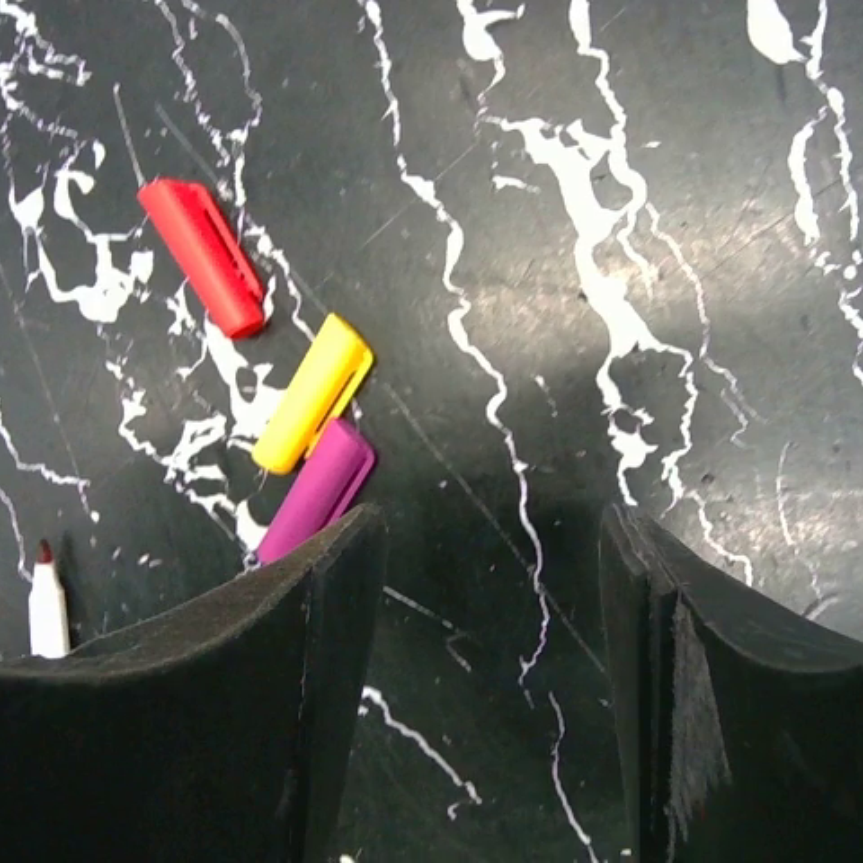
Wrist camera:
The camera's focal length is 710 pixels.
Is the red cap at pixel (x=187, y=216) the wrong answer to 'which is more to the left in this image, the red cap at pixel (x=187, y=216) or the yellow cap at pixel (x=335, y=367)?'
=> No
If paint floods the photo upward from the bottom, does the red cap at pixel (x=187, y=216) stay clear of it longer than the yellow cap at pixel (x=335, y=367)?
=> Yes
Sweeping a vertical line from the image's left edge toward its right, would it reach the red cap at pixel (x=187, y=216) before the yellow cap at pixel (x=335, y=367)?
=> Yes
